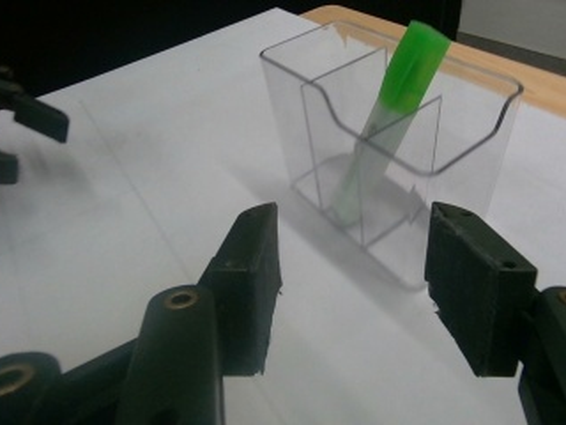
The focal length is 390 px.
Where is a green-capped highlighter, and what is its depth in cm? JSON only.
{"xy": [368, 170], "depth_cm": 18.6}
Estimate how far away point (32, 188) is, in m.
0.32
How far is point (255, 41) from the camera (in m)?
0.48
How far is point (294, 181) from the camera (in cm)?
27.6
